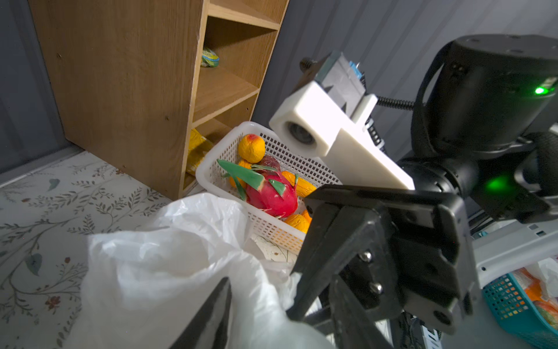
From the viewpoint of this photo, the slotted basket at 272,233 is 38 centimeters away.
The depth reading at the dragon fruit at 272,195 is 40 centimeters.
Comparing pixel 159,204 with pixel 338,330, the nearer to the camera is pixel 338,330.
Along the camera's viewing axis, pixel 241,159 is 49 centimeters out.
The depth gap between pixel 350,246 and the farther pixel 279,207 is 30 centimeters.
